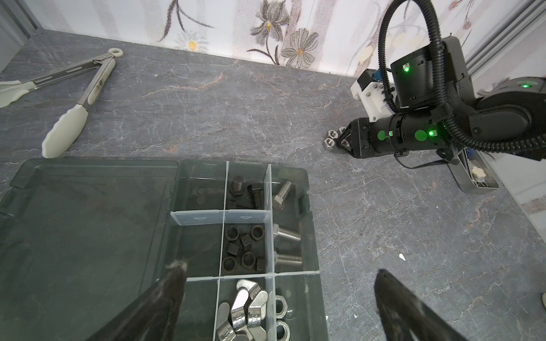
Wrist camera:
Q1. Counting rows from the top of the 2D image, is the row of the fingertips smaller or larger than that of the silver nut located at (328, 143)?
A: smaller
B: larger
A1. B

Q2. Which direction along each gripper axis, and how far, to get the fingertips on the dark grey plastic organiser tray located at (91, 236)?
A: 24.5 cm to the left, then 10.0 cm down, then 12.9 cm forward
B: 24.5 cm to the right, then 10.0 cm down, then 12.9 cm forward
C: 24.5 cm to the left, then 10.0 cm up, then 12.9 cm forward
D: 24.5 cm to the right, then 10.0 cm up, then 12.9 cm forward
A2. A

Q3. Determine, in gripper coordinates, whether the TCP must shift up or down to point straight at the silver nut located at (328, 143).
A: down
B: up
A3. A

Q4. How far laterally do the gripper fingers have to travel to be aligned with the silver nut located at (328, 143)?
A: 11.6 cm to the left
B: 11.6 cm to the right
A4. B

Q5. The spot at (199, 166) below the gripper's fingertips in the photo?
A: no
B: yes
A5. A

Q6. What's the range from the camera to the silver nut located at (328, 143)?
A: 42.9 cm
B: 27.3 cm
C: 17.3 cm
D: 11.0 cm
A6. A

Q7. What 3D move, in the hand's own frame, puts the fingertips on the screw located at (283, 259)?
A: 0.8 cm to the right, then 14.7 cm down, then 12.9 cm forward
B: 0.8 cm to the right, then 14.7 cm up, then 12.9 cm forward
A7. A

